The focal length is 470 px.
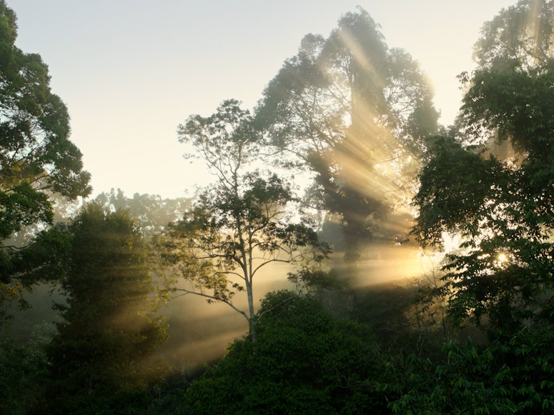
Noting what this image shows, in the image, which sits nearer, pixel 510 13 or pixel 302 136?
pixel 510 13

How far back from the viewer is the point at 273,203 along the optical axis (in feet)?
70.0

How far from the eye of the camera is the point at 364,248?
87.5ft

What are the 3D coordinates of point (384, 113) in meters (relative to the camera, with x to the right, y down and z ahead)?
(6.22, -5.42, 26.71)

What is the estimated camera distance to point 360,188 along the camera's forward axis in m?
25.9

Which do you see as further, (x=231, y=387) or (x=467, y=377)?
(x=231, y=387)

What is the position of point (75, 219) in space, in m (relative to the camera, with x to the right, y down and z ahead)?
(-8.63, 0.50, 21.78)

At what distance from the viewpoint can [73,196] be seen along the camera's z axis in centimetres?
1905

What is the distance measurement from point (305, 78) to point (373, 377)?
19.2 m

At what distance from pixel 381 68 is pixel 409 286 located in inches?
500

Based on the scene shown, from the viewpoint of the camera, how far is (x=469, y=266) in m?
12.2

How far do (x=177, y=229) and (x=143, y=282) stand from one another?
2992 mm

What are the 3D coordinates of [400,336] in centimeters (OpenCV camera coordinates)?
(557, 576, 2090)

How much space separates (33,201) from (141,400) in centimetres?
869

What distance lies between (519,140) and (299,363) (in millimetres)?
9213

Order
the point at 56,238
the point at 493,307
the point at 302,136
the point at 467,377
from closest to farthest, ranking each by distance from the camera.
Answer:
1. the point at 467,377
2. the point at 493,307
3. the point at 56,238
4. the point at 302,136

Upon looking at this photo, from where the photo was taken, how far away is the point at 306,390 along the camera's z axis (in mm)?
13007

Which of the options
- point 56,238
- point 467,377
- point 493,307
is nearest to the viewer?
point 467,377

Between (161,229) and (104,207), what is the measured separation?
1347 inches

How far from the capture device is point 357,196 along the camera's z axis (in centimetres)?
2604

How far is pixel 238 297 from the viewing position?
4617cm

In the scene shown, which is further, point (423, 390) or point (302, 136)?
point (302, 136)

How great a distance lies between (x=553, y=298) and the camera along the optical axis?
11.1m
